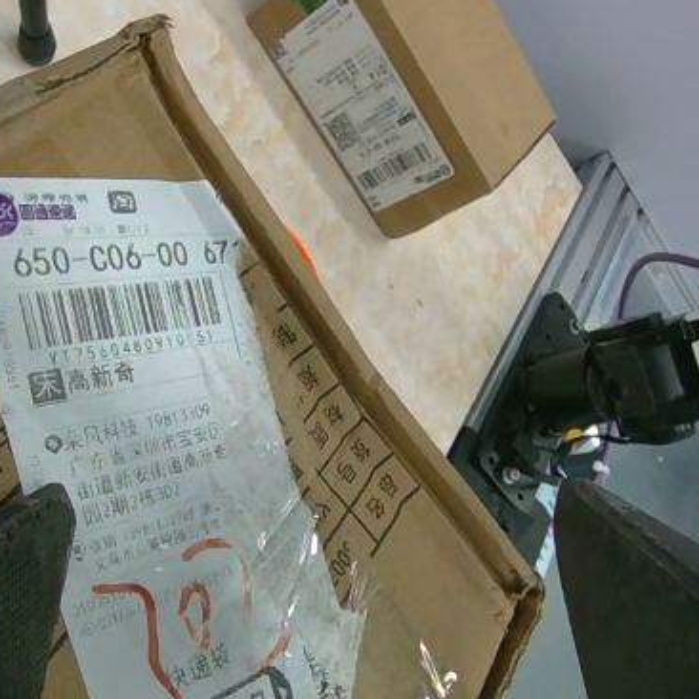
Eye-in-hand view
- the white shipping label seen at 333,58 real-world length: 13 centimeters
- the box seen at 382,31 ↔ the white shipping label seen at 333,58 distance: 4 centimeters
